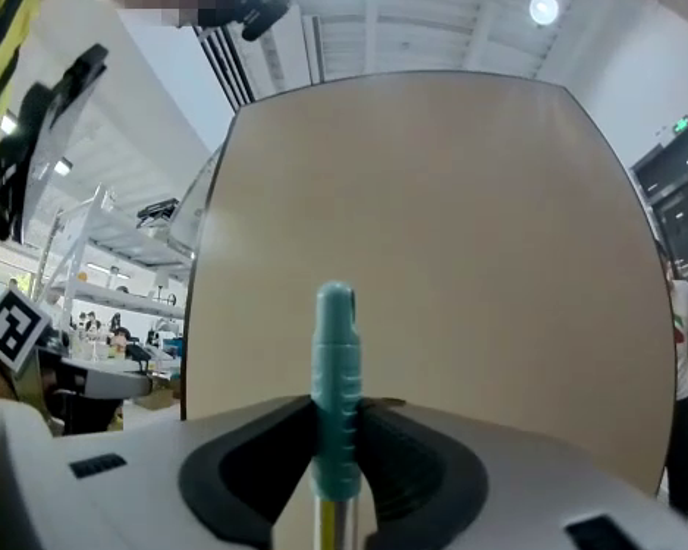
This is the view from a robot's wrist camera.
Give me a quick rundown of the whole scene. A gripper with black fingers holds a teal, pen-like object upright in front of a big plain tan board. Behind it is a bright indoor workspace with white shelving and a cluttered desk on the left. Part of a person shows at the right edge.
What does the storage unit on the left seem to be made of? It looks like white-painted metal.
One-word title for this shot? Grip
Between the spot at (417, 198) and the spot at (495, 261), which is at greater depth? spot at (417, 198)
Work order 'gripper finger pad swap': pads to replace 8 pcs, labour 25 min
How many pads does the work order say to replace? 8 pcs
